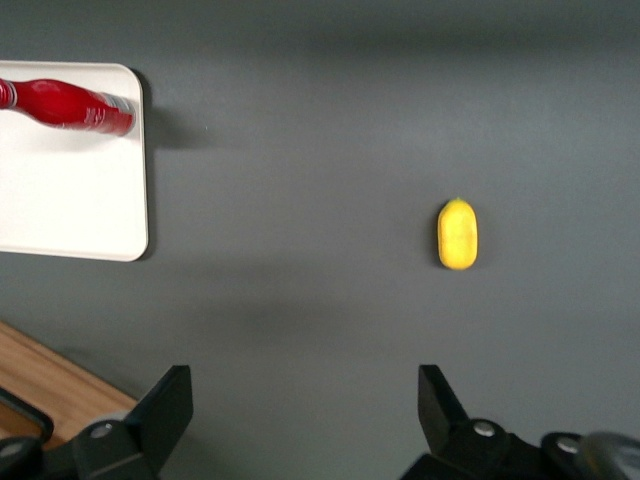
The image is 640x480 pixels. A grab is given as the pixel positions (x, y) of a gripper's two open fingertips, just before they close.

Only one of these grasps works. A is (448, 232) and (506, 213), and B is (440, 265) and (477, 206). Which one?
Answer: B

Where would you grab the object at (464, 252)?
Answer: [[427, 234], [479, 231]]

